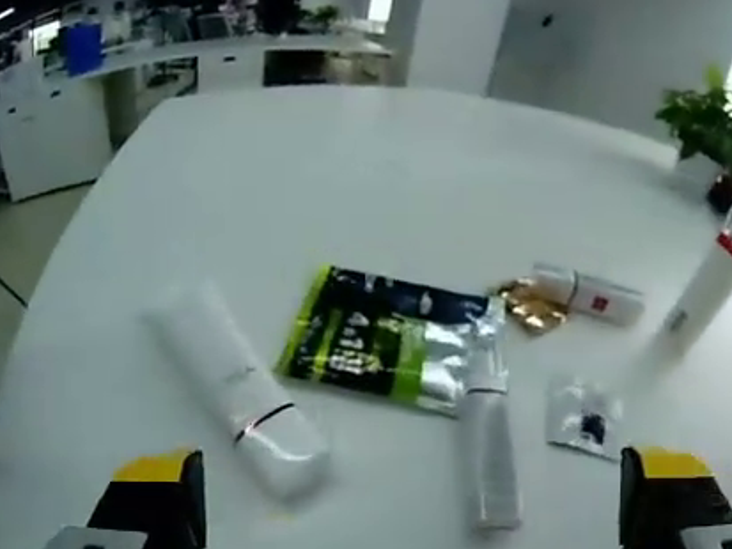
| farther from viewpoint point x=261, y=36 vs point x=160, y=266 | Point x=261, y=36 |
| point x=592, y=528 camera range | 15.6 cm |
| sensor-to-point x=389, y=535 distance | 16.1 cm |
| point x=640, y=482 camera depth | 6.6 cm |
| point x=360, y=77 depth from viewpoint | 288.9 cm |
